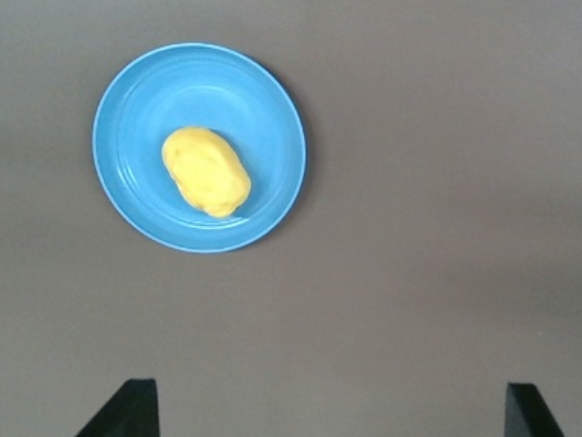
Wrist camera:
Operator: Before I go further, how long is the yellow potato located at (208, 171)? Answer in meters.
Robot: 0.090 meters.
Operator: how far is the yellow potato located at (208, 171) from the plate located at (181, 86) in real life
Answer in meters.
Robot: 0.091 meters.
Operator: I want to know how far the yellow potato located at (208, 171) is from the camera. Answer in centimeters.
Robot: 52.7 centimeters.
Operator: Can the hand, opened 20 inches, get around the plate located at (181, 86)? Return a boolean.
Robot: True
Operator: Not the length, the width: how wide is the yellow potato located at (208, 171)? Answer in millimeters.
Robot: 60 millimeters.
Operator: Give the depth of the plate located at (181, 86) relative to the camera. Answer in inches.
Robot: 21.7 inches.
